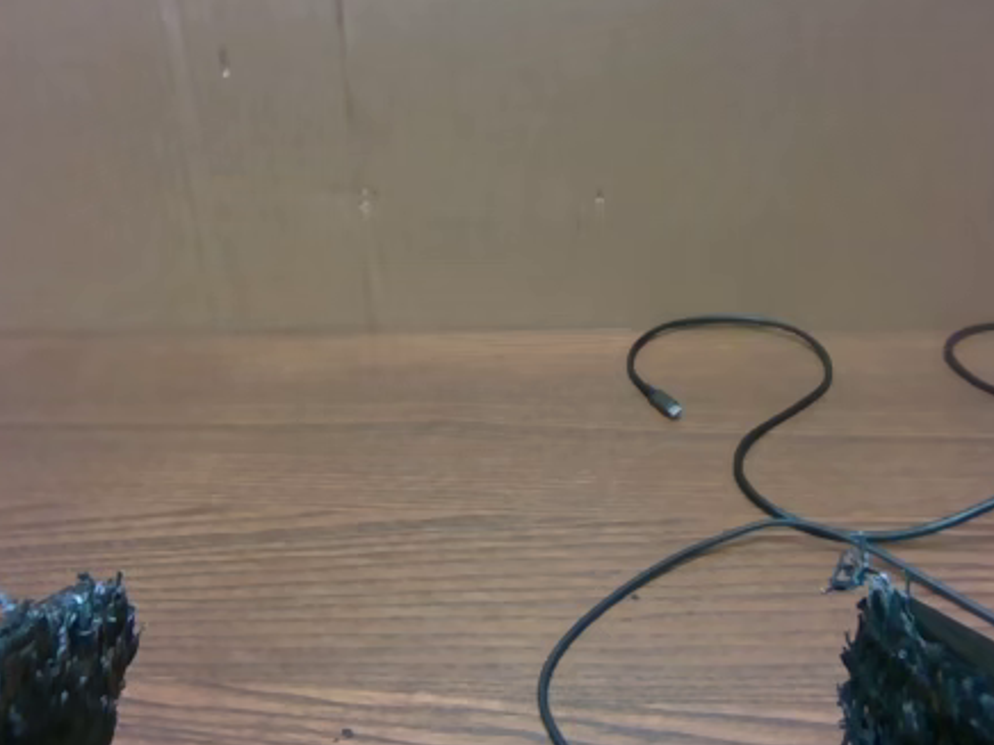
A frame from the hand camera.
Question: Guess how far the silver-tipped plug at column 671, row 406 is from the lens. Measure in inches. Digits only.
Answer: 19.7

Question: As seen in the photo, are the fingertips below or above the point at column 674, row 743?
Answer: above

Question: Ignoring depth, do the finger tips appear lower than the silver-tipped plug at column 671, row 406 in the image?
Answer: yes

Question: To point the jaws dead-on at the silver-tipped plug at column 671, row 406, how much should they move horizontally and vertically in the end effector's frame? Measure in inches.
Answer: right: 4.5 / down: 6.7

